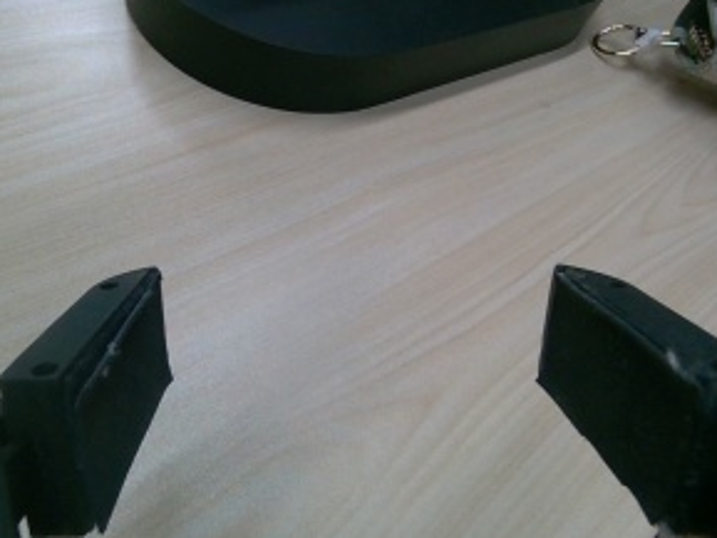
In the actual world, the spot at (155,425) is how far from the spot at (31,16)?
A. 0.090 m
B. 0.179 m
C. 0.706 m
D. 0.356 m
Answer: B
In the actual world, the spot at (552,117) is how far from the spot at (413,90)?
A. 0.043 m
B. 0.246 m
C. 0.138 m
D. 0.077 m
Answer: D
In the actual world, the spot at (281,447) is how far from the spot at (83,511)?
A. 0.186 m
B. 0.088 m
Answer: B
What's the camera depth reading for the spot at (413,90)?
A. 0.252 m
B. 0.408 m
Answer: A
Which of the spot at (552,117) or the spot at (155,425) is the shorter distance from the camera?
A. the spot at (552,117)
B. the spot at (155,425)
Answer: B
